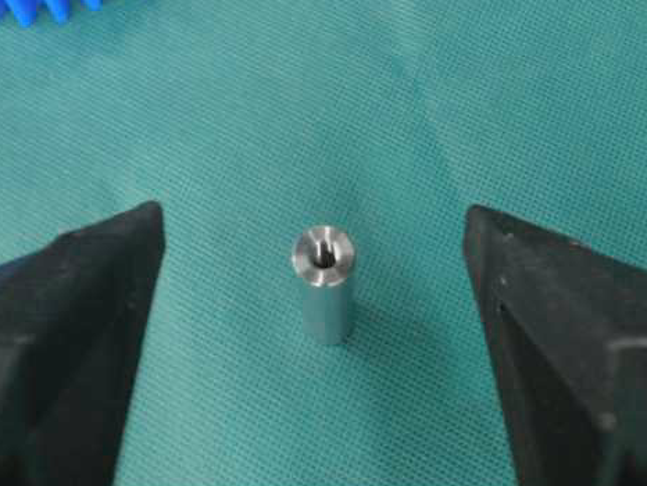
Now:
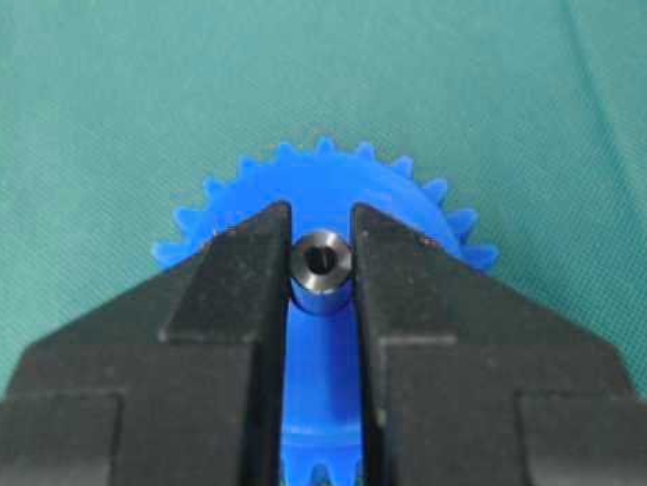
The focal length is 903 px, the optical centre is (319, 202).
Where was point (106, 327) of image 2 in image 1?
on the gripper
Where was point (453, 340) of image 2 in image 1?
on the gripper
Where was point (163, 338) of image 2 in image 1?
on the gripper
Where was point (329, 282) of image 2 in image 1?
moved
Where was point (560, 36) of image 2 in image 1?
out of view
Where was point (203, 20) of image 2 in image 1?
out of view
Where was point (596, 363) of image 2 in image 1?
on the gripper
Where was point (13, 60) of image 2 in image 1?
out of view
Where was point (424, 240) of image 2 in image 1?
on the gripper
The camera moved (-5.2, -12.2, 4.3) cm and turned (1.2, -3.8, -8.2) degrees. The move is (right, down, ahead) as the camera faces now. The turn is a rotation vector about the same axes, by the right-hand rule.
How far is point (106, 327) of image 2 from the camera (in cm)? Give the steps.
Match in image 1: it moves with the camera, so can't triangulate
Estimated depth ≈ 9.8 cm
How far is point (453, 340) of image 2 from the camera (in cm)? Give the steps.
Match in image 1: it moves with the camera, so can't triangulate
Estimated depth ≈ 9.7 cm
